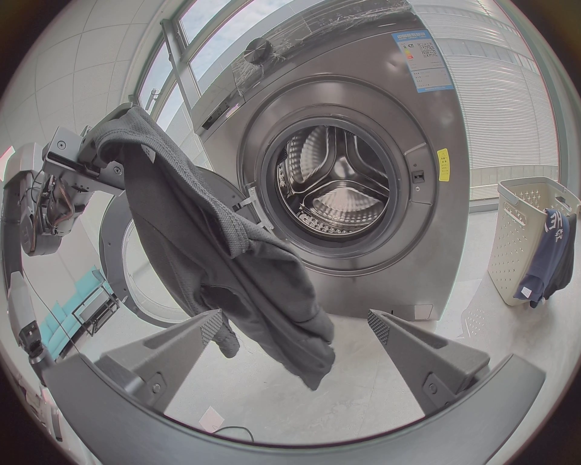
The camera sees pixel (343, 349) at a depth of 0.417 m.
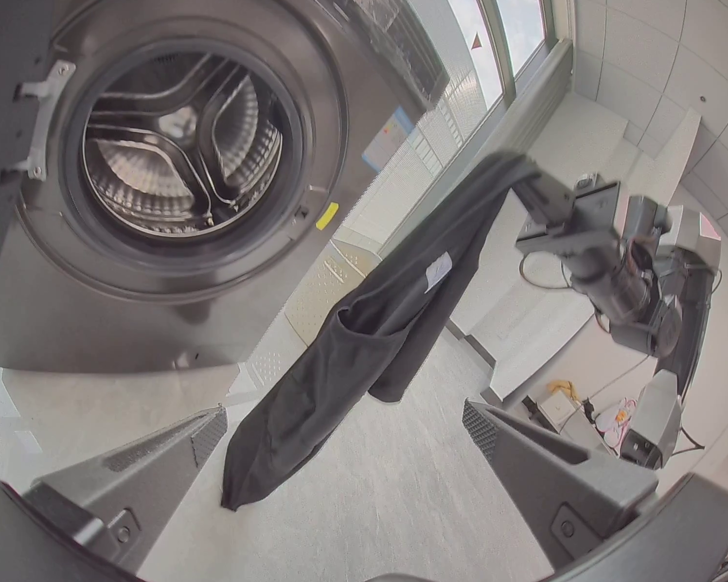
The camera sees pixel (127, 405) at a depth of 0.341 m.
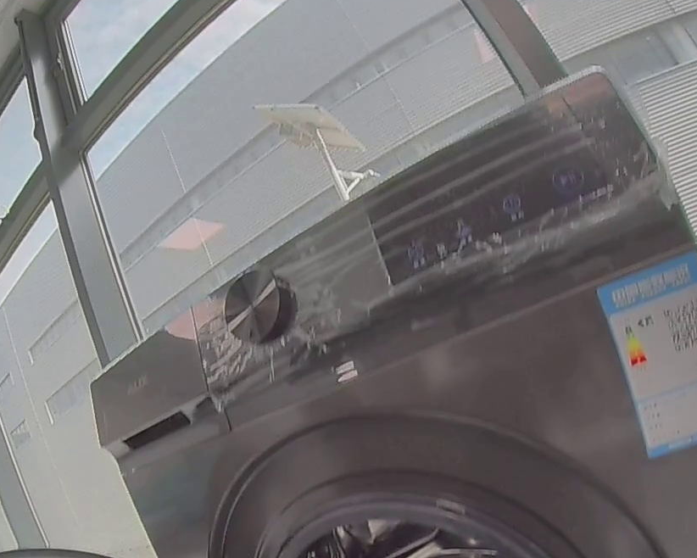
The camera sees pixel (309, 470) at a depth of 0.338 m.
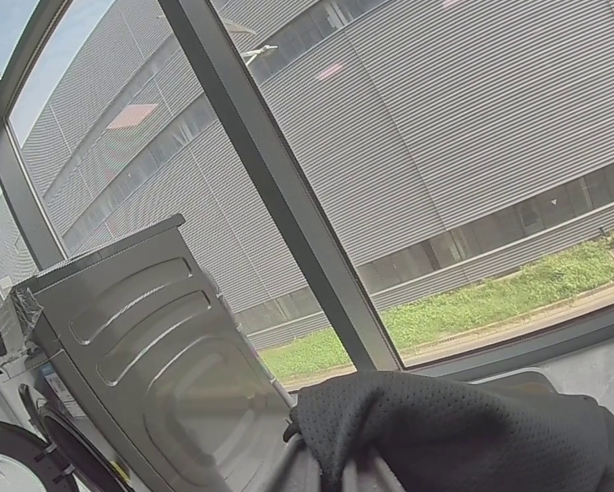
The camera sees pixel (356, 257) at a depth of 1.060 m.
